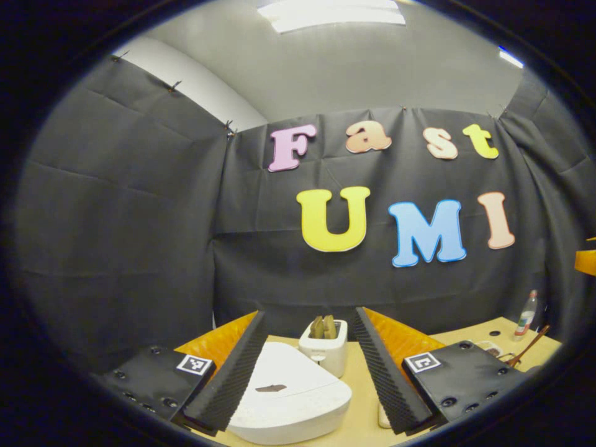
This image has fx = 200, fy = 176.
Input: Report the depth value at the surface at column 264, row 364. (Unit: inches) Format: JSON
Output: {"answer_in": 14.4}
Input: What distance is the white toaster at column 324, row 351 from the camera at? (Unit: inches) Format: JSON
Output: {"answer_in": 17.5}
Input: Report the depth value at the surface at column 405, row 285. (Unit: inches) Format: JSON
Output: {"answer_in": 27.1}
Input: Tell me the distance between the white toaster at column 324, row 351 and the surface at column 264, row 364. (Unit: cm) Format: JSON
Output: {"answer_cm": 17.5}
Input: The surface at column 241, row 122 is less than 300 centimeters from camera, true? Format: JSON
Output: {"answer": true}
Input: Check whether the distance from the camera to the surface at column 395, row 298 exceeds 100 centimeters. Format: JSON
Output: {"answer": false}
